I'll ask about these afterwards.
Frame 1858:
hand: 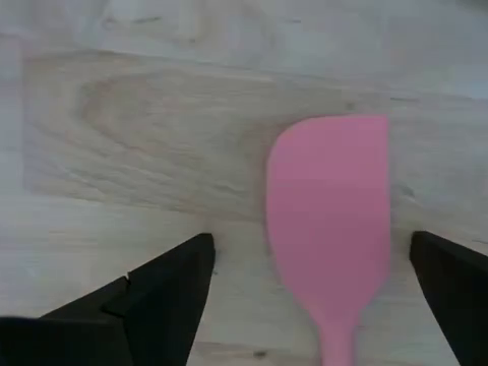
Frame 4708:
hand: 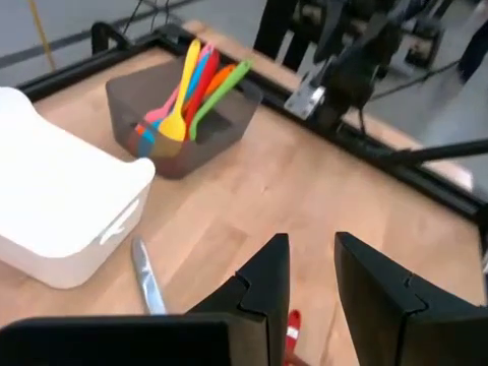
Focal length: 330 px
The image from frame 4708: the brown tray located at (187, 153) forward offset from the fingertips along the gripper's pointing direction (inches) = 12.2
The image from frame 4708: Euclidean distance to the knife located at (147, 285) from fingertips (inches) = 11.2
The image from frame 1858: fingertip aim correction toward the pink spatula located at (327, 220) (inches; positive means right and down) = (+0.1, -0.6)
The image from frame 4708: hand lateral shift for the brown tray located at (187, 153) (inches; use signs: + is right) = -5.0
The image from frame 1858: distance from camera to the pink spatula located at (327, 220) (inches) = 3.6
